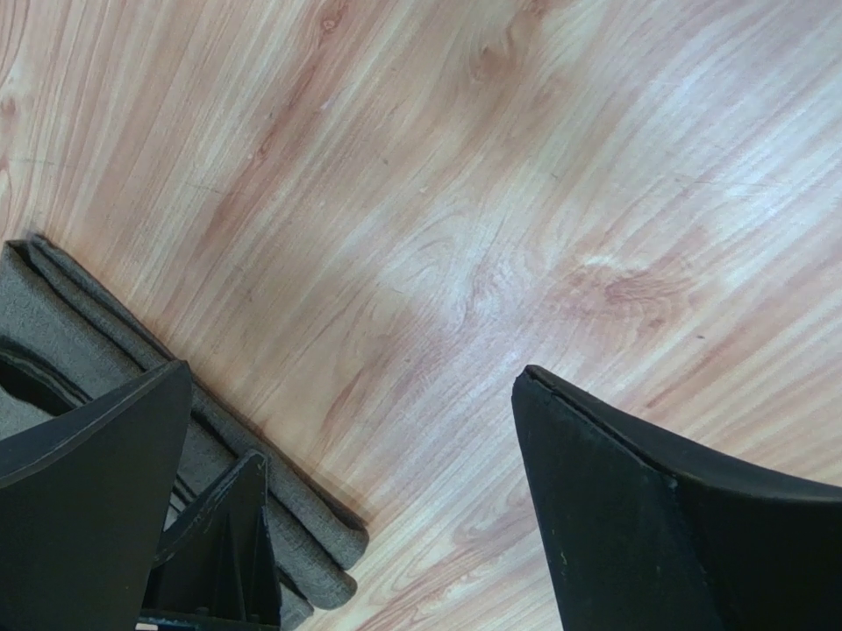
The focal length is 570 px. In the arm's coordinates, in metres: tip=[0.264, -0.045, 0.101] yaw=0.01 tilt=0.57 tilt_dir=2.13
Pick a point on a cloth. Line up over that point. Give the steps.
Cloth: at (60, 344)
Spot straight below the gripper: (421, 272)
Gap right in the image ≈ -0.194 m
Gap up in the image ≈ -0.058 m
Image right, in the arm's axes = (cos(yaw), sin(yaw)) = (cos(0.01), sin(0.01)) = (1.000, 0.010)
Image up, in the arm's axes = (-sin(yaw), cos(yaw)) = (-0.010, 1.000)
Move = gap right × image right + gap up × image up = -0.194 × (1.000, 0.010) + (-0.058) × (-0.010, 1.000) = (-0.193, -0.060) m
Target = tip + move = (0.264, -0.045) + (-0.193, -0.060) = (0.071, -0.105) m
Distance to move = √((-0.193)² + (-0.060)²) = 0.202 m
Already lined up (within 0.02 m)? 0.202 ≥ 0.02, so no
